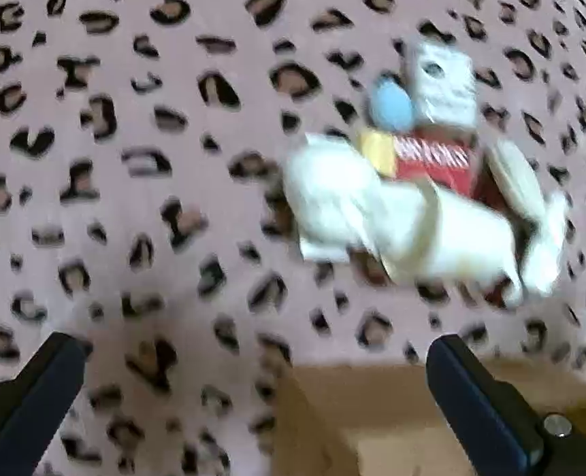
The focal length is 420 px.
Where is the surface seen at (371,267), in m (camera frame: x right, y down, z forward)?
(0.060, 0.023, 0.316)

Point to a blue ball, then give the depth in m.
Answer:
(391, 103), 0.302 m

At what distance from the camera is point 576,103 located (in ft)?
1.137

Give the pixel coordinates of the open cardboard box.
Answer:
(398, 450)

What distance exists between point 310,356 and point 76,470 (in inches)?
8.24

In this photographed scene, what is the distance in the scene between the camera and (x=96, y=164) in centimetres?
26.7

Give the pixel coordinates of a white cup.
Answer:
(452, 243)

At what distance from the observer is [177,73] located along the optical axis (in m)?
0.282

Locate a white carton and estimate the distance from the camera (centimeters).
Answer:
[446, 79], 30.8 centimeters

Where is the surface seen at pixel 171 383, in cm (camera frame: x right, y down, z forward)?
(-8.6, 10.7, 28.1)

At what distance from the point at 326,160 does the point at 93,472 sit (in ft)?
0.969

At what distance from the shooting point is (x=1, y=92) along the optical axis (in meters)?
0.248

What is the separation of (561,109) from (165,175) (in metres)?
0.380

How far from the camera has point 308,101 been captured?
30.6 centimetres

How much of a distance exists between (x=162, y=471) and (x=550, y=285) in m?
0.355

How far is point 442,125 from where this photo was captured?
0.305 metres

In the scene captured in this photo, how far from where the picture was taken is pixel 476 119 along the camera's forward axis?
332 millimetres

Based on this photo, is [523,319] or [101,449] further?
[523,319]

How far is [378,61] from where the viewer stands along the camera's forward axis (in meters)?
0.322

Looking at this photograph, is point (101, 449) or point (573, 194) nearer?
point (101, 449)
